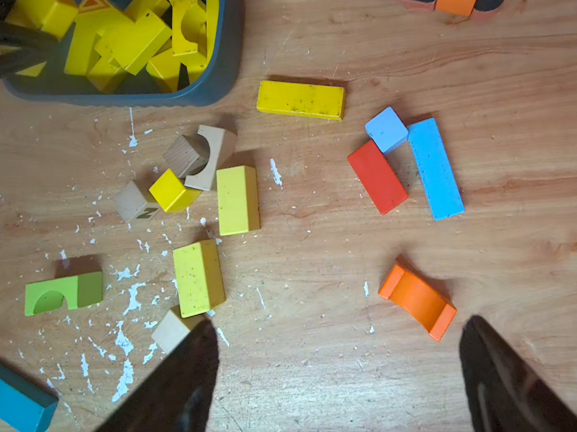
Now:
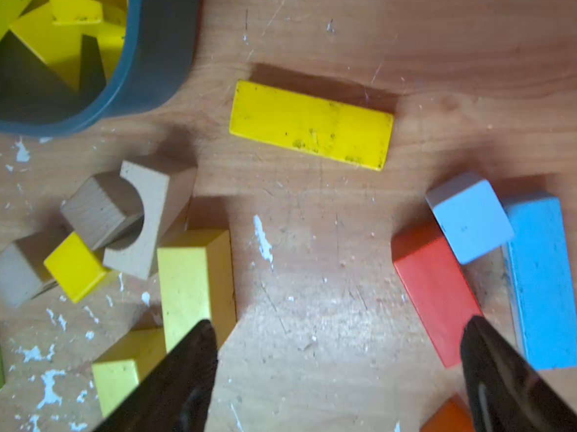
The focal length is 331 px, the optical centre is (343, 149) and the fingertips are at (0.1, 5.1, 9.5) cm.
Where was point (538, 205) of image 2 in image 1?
[423, 123]
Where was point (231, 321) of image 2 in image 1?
[257, 227]
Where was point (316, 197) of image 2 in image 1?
[306, 143]
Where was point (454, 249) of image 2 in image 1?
[378, 145]
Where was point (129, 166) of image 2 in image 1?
[203, 127]
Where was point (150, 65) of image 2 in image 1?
[218, 71]
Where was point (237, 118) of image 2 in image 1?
[261, 99]
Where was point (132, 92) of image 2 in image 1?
[209, 83]
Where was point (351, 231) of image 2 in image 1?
[327, 160]
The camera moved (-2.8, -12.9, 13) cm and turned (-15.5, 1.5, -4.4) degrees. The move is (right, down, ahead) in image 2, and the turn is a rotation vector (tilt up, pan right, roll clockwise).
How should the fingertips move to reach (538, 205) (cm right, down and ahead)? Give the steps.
In image 1: (423, 123)
Lens distortion: small
With the camera's turn undone = (423, 123) rotated by (15.5, -1.5, 4.4) degrees = (424, 36)
Parallax in y = 36 - 205 = -169 px
Pixels from centre = 36 - 149 = -113 px
Depth = (focal length * move down - pixels from centre * move ahead) / parallax = (331 * (-12.9) - (-113) * 13) / (-169) = (-4269.9 - (-1469)) / (-169) = -2800.9 / (-169) = 16.6 cm
Right of the camera: about 9.8 cm
Down from the camera: about 2.6 cm
From the fingertips = (right, down, depth) - fingertips = (9.8, 2.6, 16.6) - (0.1, 5.1, 9.5) = (9.7, -2.5, 7.1) cm
Would closing now pinch that exact spot? no
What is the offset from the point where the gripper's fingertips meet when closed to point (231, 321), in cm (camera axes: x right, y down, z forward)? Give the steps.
In image 1: (257, 227)
Lens distortion: small
With the camera's turn undone = (257, 227) rotated by (15.5, -1.5, 4.4) degrees = (248, 129)
Parallax in y = 129 - 321 = -192 px
Pixels from centre = 129 - 149 = -20 px
Depth = (focal length * move down - pixels from centre * move ahead) / parallax = (331 * (-12.9) - (-20) * 13) / (-192) = (-4269.9 - (-260)) / (-192) = -4009.9 / (-192) = 20.9 cm
Right of the camera: about -7.1 cm
Down from the camera: about 10.2 cm
From the fingertips = (right, down, depth) - fingertips = (-7.1, 10.2, 20.9) - (0.1, 5.1, 9.5) = (-7.2, 5.1, 11.4) cm
Would closing now pinch that exact spot? no
